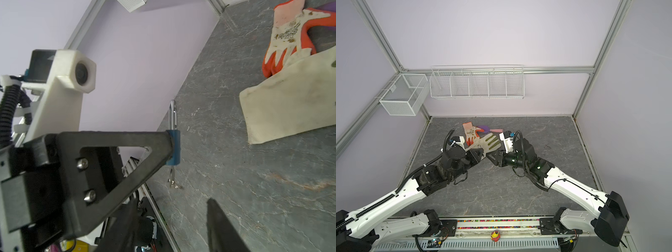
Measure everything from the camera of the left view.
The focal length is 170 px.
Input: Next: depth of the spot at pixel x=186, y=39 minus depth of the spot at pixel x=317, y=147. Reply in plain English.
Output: The camera's distance to the spot at pixel x=186, y=39 is greater than its distance to the spot at pixel x=317, y=147 by 400 mm.
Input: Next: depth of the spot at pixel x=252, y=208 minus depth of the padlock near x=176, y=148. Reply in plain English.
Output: The camera's distance to the spot at pixel x=252, y=208 is greater than its distance to the padlock near x=176, y=148 by 192 mm.
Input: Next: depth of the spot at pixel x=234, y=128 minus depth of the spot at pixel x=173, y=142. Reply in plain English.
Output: The camera's distance to the spot at pixel x=234, y=128 is greater than its distance to the spot at pixel x=173, y=142 by 288 mm.
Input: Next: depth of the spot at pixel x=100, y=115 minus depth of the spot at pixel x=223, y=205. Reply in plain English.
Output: The camera's distance to the spot at pixel x=100, y=115 is greater than its distance to the spot at pixel x=223, y=205 by 259 mm.
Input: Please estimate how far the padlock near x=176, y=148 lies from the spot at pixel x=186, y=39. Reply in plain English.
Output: Measured point to point, the padlock near x=176, y=148 and the spot at pixel x=186, y=39 are 657 mm apart.
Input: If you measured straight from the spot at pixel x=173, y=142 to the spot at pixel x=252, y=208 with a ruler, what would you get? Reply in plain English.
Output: The Euclidean distance from the spot at pixel x=173, y=142 to the spot at pixel x=252, y=208 measures 281 mm.
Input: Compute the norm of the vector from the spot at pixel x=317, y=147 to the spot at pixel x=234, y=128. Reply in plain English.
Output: Going straight from the spot at pixel x=317, y=147 to the spot at pixel x=234, y=128 covers 162 mm.
